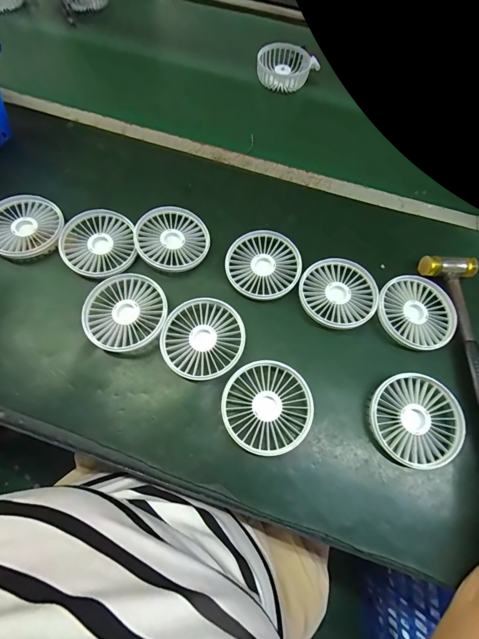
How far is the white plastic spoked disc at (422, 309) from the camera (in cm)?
36.2
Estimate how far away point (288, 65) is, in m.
0.536
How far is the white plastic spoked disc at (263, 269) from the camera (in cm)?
37.5
